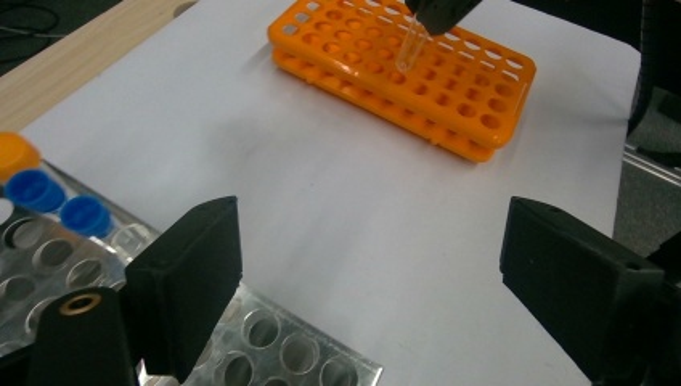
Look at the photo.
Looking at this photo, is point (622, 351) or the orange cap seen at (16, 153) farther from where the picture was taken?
the orange cap seen at (16, 153)

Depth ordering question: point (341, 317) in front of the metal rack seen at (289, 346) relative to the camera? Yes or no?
no

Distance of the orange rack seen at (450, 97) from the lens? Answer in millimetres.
307mm

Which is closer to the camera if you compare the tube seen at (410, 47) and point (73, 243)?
point (73, 243)

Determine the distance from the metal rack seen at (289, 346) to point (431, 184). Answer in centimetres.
19.9cm

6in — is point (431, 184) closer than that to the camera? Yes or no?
no

